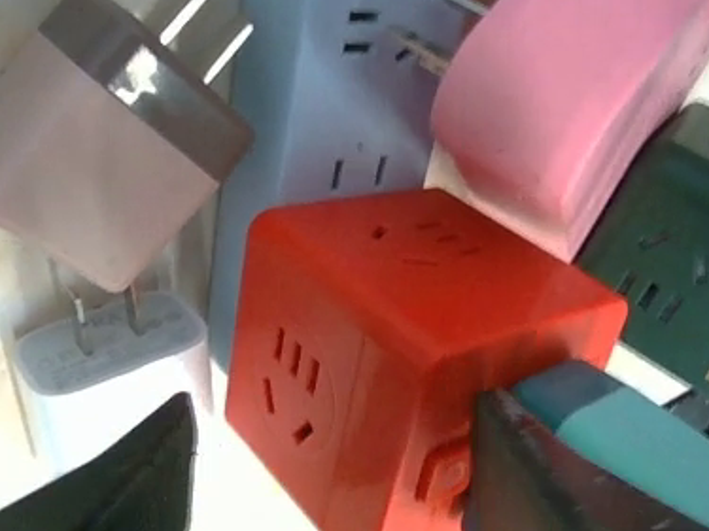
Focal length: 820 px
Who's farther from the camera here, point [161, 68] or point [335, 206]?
point [335, 206]
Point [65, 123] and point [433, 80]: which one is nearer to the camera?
point [65, 123]
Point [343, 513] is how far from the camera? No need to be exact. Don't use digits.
one hundred sixty-two millimetres
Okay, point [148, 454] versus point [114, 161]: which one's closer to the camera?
point [148, 454]
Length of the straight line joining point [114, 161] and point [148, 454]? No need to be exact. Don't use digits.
sixty-four millimetres
